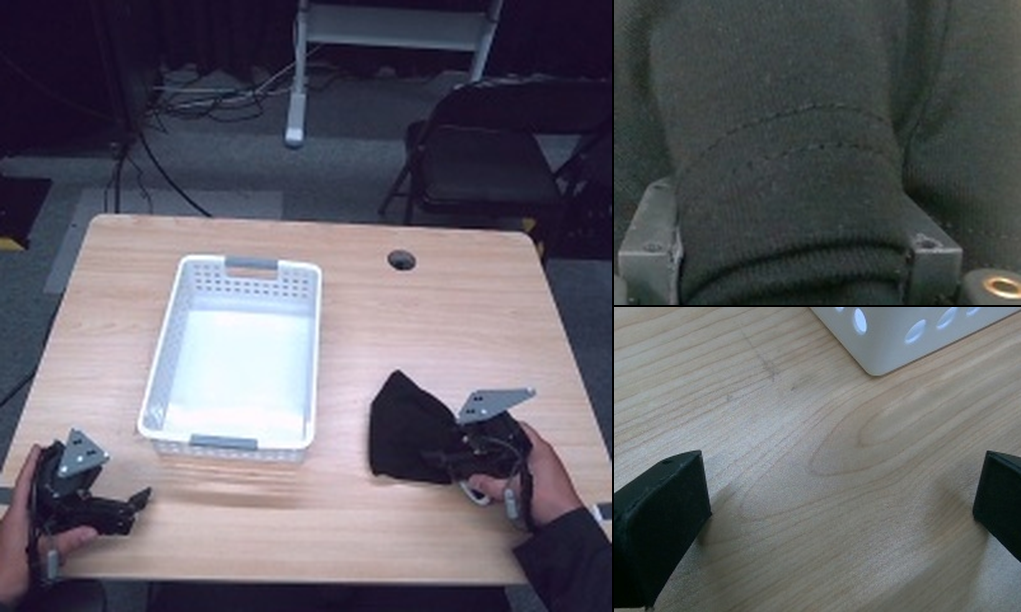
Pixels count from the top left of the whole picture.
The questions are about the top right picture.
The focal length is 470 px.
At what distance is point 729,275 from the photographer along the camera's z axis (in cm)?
6.8

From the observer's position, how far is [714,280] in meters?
0.069

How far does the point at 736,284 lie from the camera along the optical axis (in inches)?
2.61

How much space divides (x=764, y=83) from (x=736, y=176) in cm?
1.6

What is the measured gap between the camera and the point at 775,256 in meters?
0.067

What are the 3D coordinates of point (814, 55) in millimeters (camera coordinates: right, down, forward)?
(-1, -16, 81)

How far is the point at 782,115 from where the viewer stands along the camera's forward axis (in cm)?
7.7

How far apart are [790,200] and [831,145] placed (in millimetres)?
11

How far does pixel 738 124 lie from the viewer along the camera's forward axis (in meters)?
0.078

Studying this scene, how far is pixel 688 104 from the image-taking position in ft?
0.272

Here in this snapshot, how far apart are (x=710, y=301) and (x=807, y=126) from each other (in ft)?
0.102

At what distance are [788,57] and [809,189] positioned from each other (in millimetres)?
23

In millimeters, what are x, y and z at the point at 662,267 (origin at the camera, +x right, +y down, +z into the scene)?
(-23, 17, 68)

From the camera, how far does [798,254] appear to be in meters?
0.068
